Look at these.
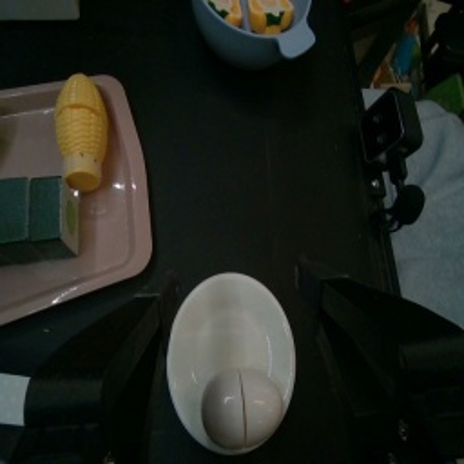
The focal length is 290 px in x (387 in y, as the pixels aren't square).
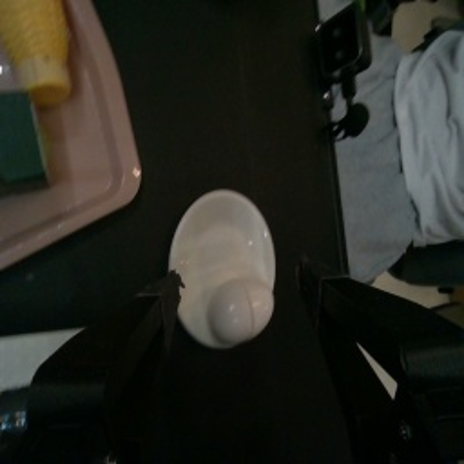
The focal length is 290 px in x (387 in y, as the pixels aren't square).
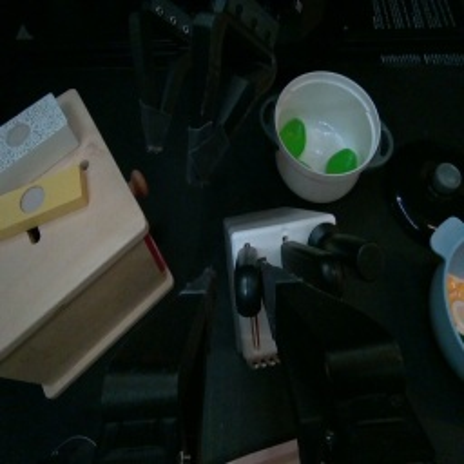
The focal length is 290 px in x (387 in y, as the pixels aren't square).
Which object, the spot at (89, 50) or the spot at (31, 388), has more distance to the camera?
The spot at (89, 50).
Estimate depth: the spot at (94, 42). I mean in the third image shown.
About 426 mm.
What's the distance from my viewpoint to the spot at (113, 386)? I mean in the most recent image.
About 70 mm.
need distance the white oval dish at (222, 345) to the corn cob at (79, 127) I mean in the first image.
About 162 mm.
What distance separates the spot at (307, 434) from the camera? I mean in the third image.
About 99 mm.
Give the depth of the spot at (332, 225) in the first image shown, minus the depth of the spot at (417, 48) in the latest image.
-150 mm.
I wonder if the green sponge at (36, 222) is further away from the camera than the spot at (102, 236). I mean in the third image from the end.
No.
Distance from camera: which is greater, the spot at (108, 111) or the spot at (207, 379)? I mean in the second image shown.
The spot at (207, 379).
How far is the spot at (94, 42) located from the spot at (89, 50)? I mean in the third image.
About 12 mm.
